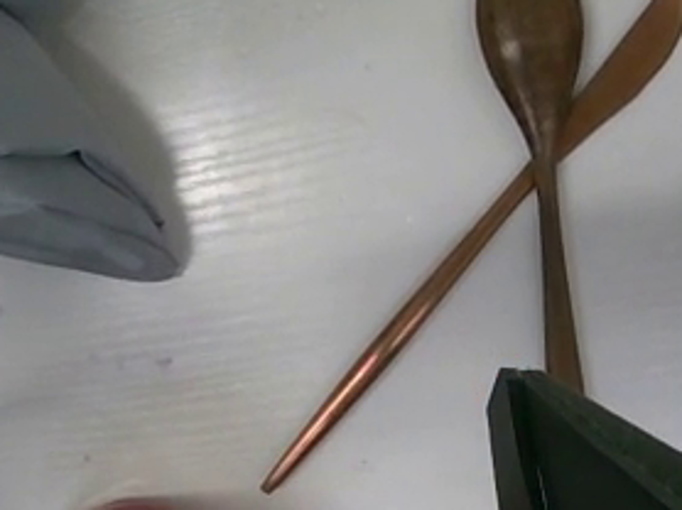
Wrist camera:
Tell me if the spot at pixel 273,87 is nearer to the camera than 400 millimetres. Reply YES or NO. YES
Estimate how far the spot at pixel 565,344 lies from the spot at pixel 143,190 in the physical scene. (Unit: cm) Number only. 14.6
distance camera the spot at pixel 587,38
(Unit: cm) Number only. 30.7
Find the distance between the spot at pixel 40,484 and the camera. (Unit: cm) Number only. 34.4
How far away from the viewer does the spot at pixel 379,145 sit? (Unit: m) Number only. 0.318
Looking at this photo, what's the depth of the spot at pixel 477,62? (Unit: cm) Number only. 31.1
